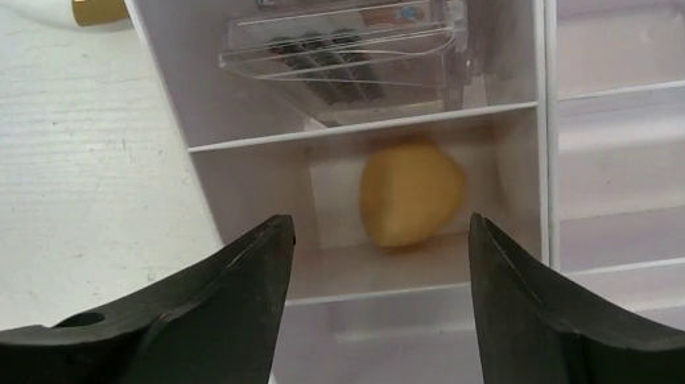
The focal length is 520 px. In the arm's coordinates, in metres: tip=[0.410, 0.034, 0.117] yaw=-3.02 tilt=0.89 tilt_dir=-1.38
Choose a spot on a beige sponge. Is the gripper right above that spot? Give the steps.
Beige sponge: at (410, 192)
Spot straight below the gripper: (401, 212)
Error right in the image ≈ 0.004 m
Error up in the image ≈ 0.009 m
Image right, in the arm's axes = (cos(yaw), sin(yaw)) = (cos(-3.02), sin(-3.02)) = (-0.993, -0.121)
Image up, in the arm's axes = (-sin(yaw), cos(yaw)) = (0.121, -0.993)
Move = error right × image right + error up × image up = 0.004 × (-0.993, -0.121) + 0.009 × (0.121, -0.993) = (-0.003, -0.009) m
Target = tip + move = (0.410, 0.034) + (-0.003, -0.009) = (0.407, 0.025) m
Distance to move = √((-0.003)² + (-0.009)²) = 0.009 m
Lined up (within 0.02 m)? 0.009 < 0.02, so yes
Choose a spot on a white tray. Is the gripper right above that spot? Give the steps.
White tray: at (547, 7)
Spot straight below the gripper: (401, 212)
Error right in the image ≈ 0.041 m
Error up in the image ≈ 0.054 m
Image right, in the arm's axes = (cos(yaw), sin(yaw)) = (cos(-3.02), sin(-3.02)) = (-0.993, -0.121)
Image up, in the arm's axes = (-sin(yaw), cos(yaw)) = (0.121, -0.993)
Move = error right × image right + error up × image up = 0.041 × (-0.993, -0.121) + 0.054 × (0.121, -0.993) = (-0.034, -0.059) m
Target = tip + move = (0.410, 0.034) + (-0.034, -0.059) = (0.376, -0.025) m
Distance to move = √((-0.034)² + (-0.059)²) = 0.068 m
Lined up (within 0.02 m)? 0.068 ≥ 0.02, so no
